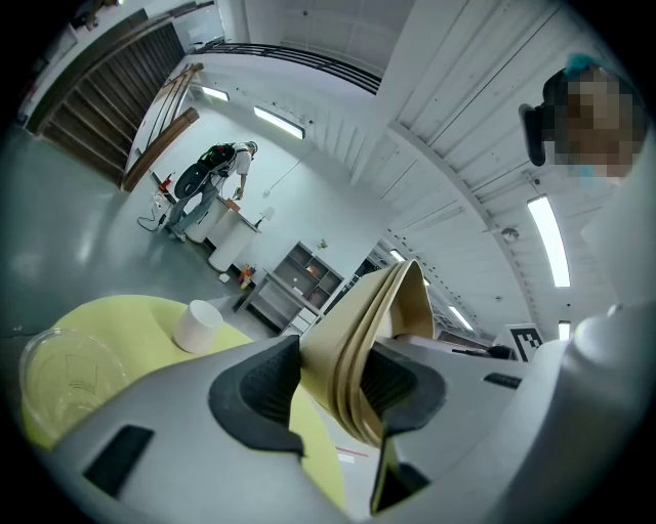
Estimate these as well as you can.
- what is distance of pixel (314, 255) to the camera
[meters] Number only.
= 2.19
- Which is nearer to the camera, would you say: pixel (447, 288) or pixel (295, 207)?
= pixel (295, 207)
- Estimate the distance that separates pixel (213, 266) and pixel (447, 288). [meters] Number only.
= 4.68
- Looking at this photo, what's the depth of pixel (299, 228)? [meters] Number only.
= 2.26
